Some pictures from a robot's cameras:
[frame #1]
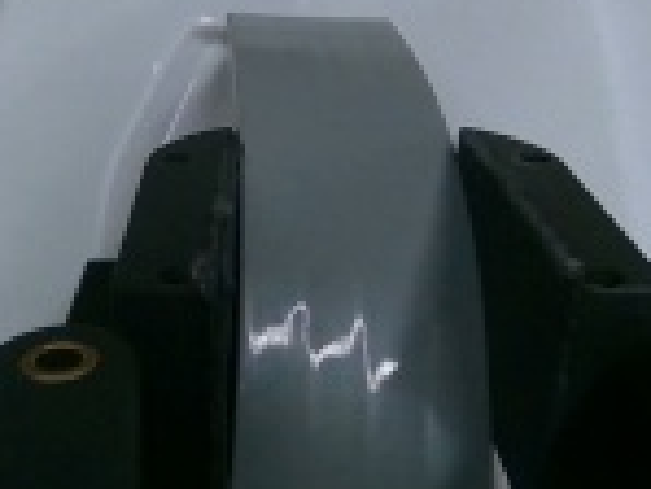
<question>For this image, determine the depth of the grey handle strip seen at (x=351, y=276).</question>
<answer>0.09 m</answer>
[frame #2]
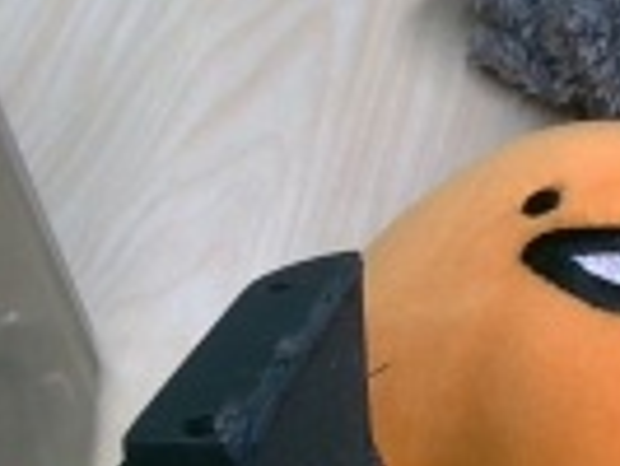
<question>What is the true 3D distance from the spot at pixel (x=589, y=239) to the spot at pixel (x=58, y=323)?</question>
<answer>0.14 m</answer>
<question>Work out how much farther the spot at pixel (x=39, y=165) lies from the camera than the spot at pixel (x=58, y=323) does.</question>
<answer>0.08 m</answer>
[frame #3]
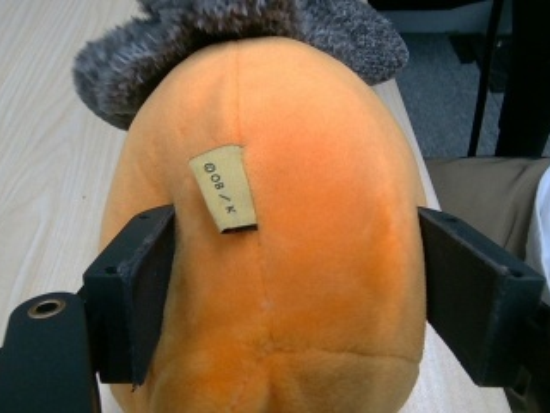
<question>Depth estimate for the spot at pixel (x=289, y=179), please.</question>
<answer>0.08 m</answer>
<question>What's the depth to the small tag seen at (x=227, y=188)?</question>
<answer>0.08 m</answer>
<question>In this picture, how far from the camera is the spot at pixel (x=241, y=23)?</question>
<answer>0.11 m</answer>
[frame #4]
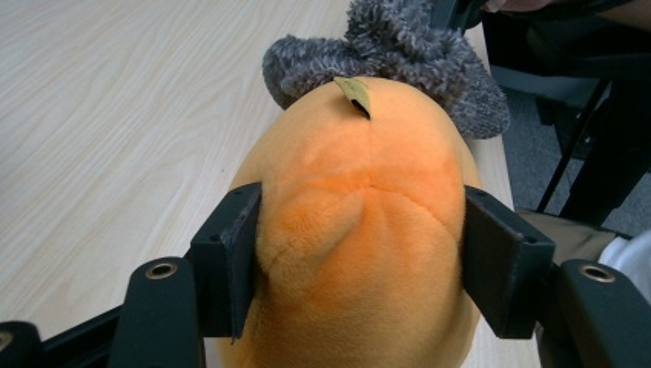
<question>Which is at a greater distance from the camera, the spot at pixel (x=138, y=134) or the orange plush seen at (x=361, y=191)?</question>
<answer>the spot at pixel (x=138, y=134)</answer>
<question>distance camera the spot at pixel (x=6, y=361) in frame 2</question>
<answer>0.20 m</answer>
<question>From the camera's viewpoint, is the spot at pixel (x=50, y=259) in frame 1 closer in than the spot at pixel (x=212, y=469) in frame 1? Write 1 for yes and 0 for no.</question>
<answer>0</answer>
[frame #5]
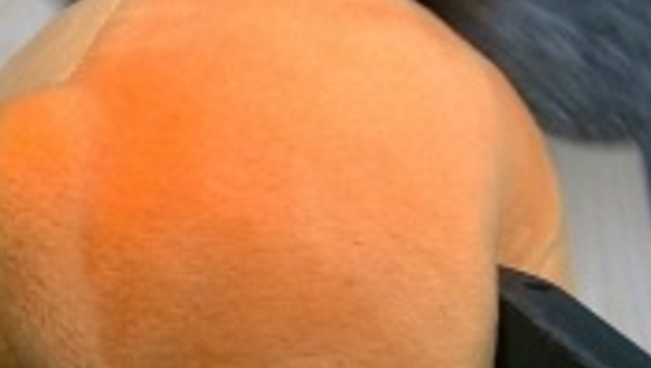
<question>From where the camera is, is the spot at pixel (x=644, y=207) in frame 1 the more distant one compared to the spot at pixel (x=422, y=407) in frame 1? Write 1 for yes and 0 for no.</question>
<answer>1</answer>
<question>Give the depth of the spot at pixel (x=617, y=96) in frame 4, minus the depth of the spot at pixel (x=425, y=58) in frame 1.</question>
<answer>0.20 m</answer>
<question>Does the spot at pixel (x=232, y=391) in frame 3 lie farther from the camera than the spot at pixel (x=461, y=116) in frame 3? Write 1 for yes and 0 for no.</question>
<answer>0</answer>
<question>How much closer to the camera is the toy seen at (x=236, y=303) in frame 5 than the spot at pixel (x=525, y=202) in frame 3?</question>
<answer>0.25 m</answer>
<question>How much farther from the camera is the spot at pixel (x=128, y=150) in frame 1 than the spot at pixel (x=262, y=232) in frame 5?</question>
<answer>0.09 m</answer>
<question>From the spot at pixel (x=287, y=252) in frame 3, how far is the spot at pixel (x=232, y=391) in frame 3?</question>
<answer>0.03 m</answer>
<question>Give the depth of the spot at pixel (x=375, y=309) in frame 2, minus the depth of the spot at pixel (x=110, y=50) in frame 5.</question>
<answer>0.05 m</answer>
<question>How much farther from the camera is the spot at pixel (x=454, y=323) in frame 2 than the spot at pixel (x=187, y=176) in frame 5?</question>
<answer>0.05 m</answer>
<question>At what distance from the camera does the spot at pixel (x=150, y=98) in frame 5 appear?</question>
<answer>0.08 m</answer>
